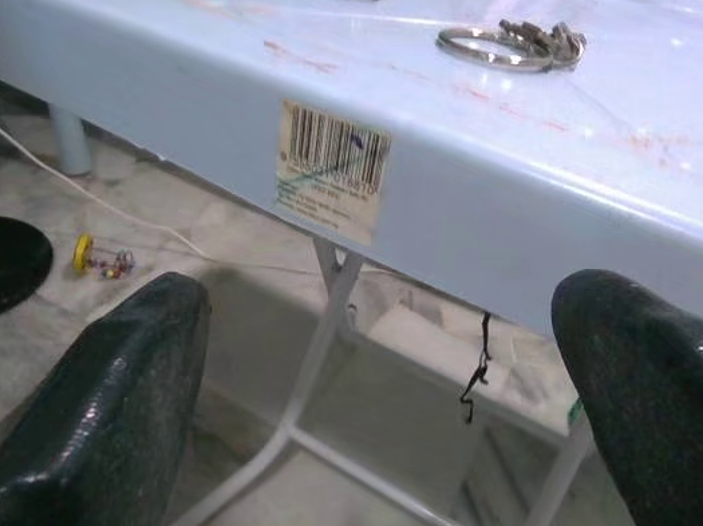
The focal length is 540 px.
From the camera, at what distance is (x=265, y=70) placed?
0.580 feet

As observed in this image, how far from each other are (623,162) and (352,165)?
8.0 centimetres

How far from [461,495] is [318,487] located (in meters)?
0.232

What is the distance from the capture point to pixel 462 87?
188 millimetres

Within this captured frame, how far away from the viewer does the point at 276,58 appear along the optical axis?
0.184 metres

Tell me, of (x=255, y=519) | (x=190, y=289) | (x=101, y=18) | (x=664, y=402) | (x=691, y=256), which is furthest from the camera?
(x=255, y=519)

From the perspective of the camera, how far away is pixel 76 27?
210 mm

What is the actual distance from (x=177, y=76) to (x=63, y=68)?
0.212ft

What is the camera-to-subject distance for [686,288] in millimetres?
137

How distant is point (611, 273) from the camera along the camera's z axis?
10.1 centimetres

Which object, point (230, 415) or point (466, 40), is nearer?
point (466, 40)

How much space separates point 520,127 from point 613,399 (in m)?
0.106

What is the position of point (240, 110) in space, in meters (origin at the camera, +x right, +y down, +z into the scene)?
(-0.038, -0.052, 0.186)

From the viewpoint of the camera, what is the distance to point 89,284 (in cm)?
117.1

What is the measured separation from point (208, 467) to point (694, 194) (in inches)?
34.59

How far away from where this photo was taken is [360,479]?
2.831 ft

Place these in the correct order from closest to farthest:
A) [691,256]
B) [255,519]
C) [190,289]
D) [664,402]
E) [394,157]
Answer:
[664,402] → [190,289] → [691,256] → [394,157] → [255,519]

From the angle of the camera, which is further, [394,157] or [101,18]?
[101,18]

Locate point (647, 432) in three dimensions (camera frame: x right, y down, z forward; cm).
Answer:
(4.0, 2.3, 7.3)

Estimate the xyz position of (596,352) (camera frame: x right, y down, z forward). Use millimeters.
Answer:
(39, 14, 87)

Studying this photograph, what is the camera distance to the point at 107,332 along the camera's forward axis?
0.234 ft

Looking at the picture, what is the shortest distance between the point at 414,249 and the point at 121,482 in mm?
126

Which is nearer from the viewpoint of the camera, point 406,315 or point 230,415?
point 230,415
